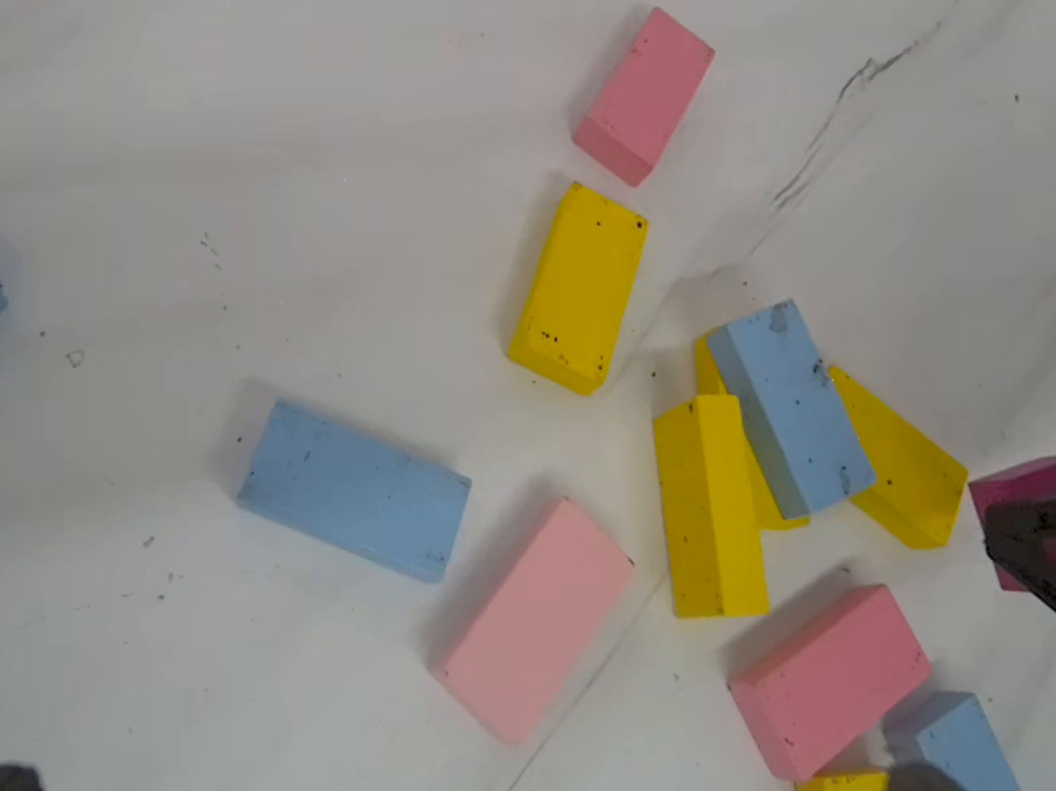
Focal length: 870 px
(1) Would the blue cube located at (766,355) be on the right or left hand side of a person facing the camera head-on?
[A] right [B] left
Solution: [B] left
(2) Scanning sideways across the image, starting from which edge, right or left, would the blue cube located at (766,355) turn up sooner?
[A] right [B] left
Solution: [A] right
